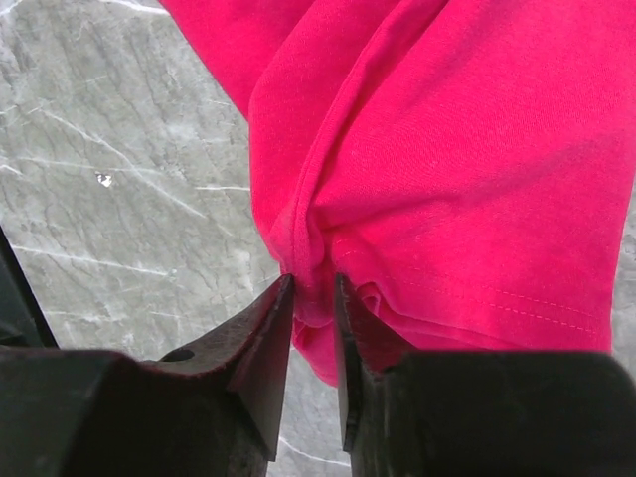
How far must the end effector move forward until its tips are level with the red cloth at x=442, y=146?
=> approximately 35mm
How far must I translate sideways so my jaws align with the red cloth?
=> right by 48mm
